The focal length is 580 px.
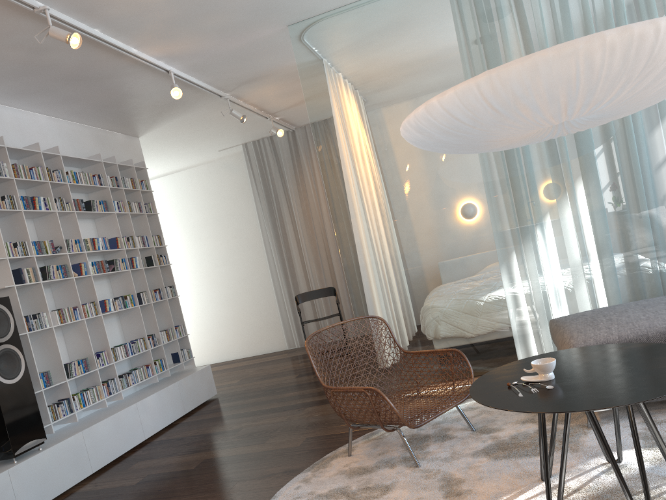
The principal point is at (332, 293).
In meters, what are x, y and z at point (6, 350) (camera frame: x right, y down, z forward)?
(-2.01, 0.35, 3.55)

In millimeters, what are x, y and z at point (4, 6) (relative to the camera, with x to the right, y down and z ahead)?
(-1737, -1518, 3045)

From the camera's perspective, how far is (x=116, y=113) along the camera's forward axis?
16.9 ft

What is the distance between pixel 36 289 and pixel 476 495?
3301 millimetres

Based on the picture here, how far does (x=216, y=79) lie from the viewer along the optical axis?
4.87 meters

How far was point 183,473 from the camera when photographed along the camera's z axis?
360 cm

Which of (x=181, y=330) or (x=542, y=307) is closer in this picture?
(x=542, y=307)

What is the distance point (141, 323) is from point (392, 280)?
2.37 m

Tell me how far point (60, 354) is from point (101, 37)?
2.15m

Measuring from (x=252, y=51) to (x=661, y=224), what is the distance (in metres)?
3.16

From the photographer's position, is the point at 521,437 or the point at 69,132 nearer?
the point at 521,437

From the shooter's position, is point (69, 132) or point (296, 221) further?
point (296, 221)

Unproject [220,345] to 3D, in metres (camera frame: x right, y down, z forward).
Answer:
(-1.60, 0.74, 8.23)

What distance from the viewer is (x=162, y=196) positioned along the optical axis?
818 cm

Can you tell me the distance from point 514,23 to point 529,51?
0.67 ft

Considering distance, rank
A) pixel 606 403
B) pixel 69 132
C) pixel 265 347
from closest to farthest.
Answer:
pixel 606 403 → pixel 69 132 → pixel 265 347

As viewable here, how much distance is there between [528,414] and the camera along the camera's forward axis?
3205 mm

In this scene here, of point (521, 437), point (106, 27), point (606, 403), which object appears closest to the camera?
point (606, 403)

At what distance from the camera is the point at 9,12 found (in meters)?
3.11

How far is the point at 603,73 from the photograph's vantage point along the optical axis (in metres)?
2.05

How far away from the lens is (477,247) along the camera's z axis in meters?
3.96

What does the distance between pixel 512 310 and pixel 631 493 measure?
76.3 inches

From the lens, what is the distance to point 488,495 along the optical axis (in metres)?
2.36
